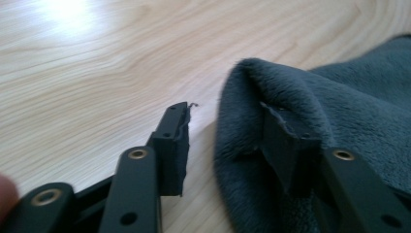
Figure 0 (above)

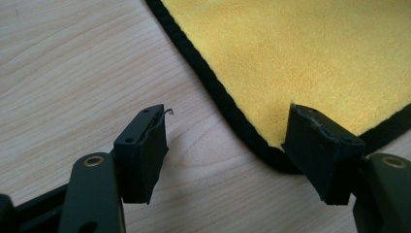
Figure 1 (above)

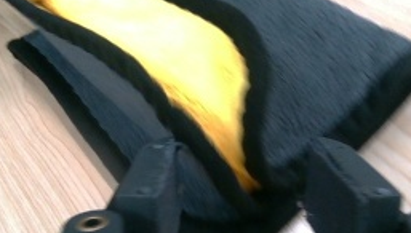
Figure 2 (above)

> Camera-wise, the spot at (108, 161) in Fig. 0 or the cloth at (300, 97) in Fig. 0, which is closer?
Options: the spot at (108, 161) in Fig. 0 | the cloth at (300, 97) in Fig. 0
the cloth at (300, 97) in Fig. 0
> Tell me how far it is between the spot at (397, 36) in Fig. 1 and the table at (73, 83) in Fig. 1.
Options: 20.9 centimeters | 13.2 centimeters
20.9 centimeters
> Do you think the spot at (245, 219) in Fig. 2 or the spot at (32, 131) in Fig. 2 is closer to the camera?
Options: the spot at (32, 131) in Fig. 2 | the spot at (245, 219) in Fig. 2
the spot at (245, 219) in Fig. 2
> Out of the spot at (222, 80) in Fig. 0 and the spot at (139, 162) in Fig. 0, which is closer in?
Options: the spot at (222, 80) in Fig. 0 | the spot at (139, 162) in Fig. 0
the spot at (139, 162) in Fig. 0
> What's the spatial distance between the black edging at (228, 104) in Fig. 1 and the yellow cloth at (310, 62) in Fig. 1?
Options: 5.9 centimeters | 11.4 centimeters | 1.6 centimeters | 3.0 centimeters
5.9 centimeters
